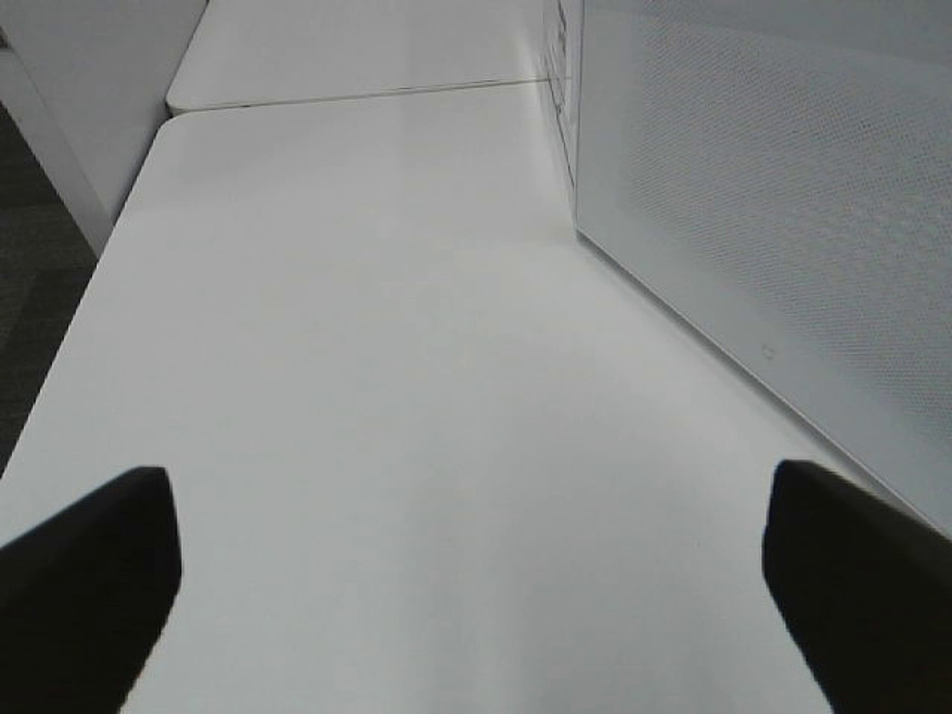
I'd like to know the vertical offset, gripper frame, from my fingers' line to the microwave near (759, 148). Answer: 2.6 cm up
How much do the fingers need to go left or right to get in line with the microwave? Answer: 14.1 cm to the right
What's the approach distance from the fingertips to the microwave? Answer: about 25.7 cm
